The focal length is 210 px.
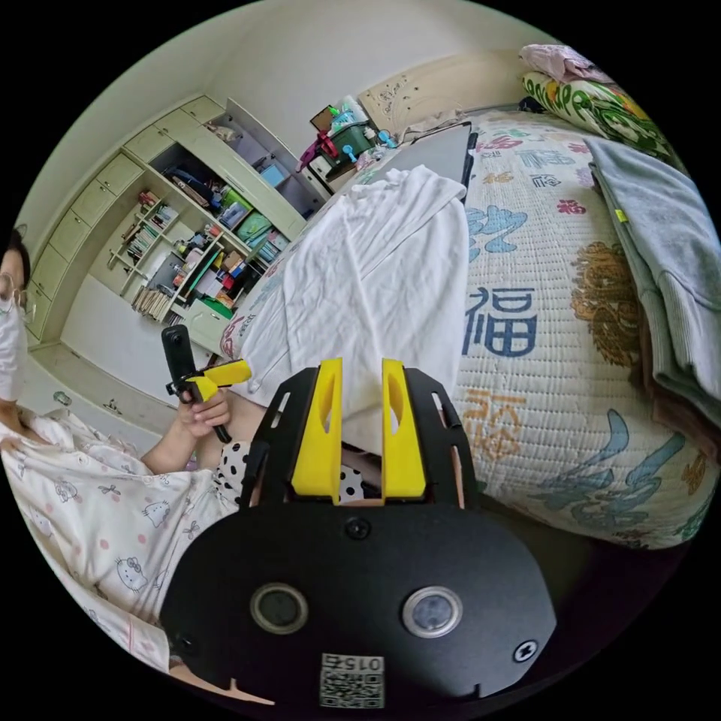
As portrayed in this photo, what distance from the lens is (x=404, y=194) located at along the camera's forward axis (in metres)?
0.486

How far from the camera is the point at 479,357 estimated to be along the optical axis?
0.229 metres

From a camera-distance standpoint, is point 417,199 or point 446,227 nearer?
point 446,227

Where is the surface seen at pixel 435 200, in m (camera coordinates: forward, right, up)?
(0.364, 0.166, 0.371)

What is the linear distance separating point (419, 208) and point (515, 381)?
1.431 ft

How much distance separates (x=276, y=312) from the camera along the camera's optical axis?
61.3cm

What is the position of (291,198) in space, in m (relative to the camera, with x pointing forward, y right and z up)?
(2.905, -1.215, 2.998)

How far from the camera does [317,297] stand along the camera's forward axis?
48.8 cm

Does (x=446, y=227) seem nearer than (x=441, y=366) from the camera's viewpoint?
No

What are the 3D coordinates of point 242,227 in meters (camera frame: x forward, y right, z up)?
(2.520, -1.782, 2.155)

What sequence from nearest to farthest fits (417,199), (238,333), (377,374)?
(377,374)
(417,199)
(238,333)

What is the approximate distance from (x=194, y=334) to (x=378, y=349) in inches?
124.43

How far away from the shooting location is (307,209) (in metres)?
3.182

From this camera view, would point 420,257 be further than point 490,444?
Yes

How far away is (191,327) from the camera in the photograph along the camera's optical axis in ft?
7.673

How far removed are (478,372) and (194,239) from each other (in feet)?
12.734

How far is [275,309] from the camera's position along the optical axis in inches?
25.03

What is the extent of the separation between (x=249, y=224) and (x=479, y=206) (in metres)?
3.493

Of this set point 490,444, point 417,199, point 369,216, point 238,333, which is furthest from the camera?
point 238,333

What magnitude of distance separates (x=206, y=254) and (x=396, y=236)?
10.564 ft

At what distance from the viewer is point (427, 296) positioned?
0.290 meters

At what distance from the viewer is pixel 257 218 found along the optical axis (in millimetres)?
2588

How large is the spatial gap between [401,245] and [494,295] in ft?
0.736
